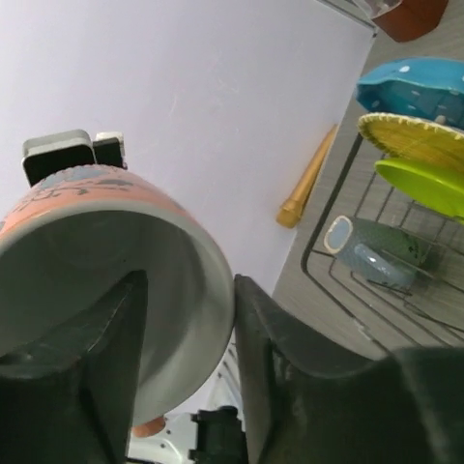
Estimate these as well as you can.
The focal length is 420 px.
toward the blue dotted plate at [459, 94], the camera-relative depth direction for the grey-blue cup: closer
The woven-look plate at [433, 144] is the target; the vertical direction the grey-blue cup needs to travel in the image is up.
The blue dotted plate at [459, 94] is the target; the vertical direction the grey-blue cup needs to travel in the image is up.
